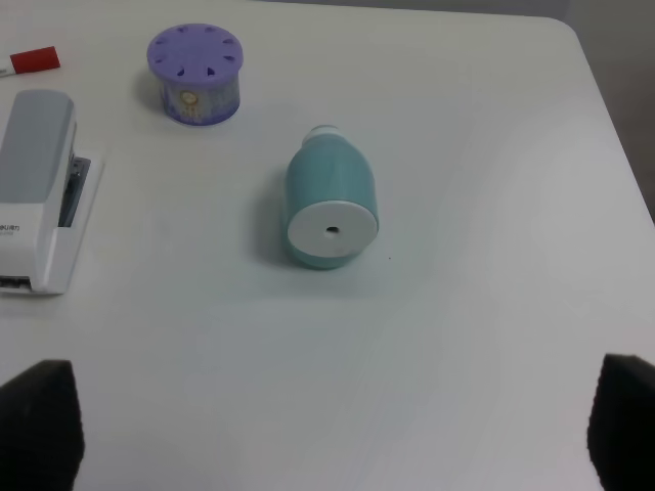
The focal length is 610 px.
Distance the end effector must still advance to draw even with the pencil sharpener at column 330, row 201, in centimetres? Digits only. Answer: 25.6
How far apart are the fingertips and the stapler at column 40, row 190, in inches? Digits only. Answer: 13.1
